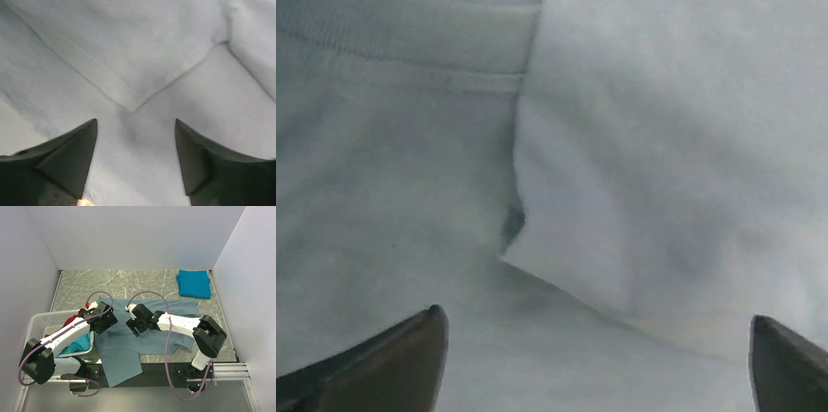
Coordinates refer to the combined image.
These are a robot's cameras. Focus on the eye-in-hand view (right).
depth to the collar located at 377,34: 17.6 cm
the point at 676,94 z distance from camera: 19.7 cm
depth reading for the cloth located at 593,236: 21.1 cm
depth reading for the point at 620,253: 21.5 cm
